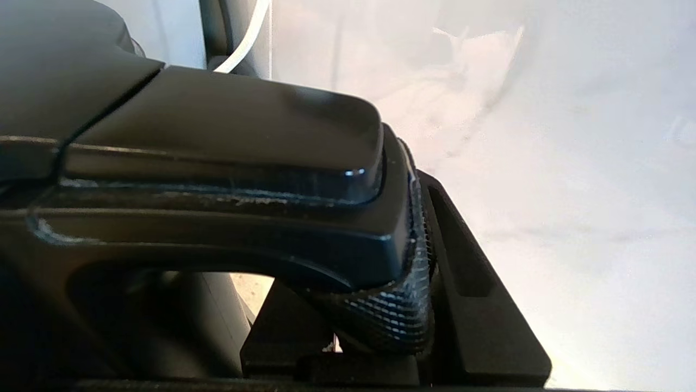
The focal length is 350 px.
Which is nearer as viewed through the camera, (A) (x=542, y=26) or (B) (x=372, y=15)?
(A) (x=542, y=26)

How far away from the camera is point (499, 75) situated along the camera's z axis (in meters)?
0.19

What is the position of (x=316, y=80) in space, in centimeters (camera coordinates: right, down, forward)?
(-3.0, -10.7, 32.7)

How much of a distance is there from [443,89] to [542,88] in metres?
0.06

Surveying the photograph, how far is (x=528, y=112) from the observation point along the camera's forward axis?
0.615ft

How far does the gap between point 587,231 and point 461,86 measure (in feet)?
0.36

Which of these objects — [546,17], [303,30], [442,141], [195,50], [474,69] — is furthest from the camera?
[195,50]

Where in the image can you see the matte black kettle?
(218, 179)

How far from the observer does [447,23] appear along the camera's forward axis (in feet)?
0.65

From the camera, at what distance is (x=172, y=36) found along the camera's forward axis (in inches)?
14.64

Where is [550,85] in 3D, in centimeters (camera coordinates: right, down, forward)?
(10.1, -5.4, 17.3)

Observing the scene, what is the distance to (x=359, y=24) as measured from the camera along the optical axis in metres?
0.25

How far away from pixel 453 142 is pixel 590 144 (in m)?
0.08

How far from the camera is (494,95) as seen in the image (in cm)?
19.7

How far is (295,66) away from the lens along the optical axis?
0.34m

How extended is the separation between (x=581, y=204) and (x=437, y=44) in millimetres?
123

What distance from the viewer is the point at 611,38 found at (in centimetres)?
14.7

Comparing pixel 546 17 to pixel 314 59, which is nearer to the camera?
pixel 546 17
